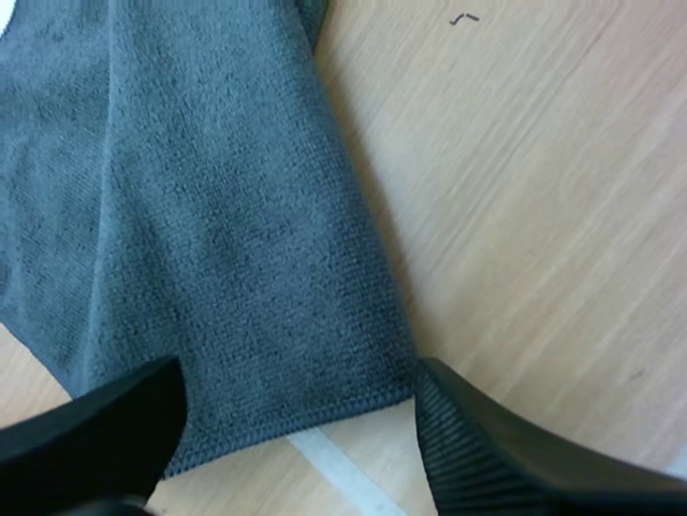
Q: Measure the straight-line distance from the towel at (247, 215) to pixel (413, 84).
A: Approx. 0.075 m
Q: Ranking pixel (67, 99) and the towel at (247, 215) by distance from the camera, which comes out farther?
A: Pixel (67, 99)
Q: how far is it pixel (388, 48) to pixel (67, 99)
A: Approx. 0.171 m
